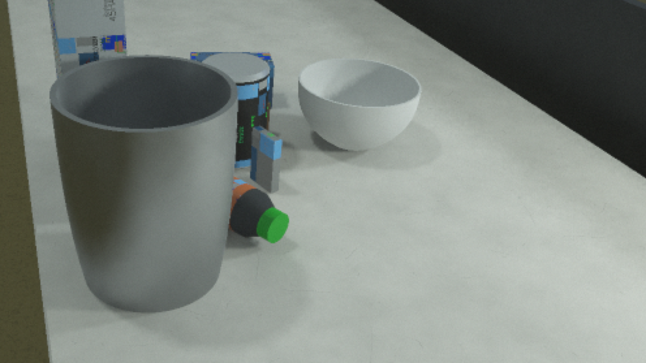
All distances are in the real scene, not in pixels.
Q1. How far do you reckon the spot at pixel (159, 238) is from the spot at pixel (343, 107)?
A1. Roughly 30 centimeters.

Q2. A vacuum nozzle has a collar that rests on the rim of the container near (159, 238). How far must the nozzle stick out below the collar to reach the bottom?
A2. Roughly 17 centimeters.

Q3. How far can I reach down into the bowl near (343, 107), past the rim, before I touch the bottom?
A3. Roughly 7 centimeters.

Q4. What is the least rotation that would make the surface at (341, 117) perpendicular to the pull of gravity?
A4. Roughly 84 degrees.

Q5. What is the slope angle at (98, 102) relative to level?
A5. Roughly 89 degrees.

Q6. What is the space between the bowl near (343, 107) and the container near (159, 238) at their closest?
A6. Roughly 19 centimeters.

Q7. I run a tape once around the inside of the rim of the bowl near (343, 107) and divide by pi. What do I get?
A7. Roughly 14 centimeters.

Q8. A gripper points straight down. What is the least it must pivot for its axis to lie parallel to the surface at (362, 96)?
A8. Roughly 31 degrees.

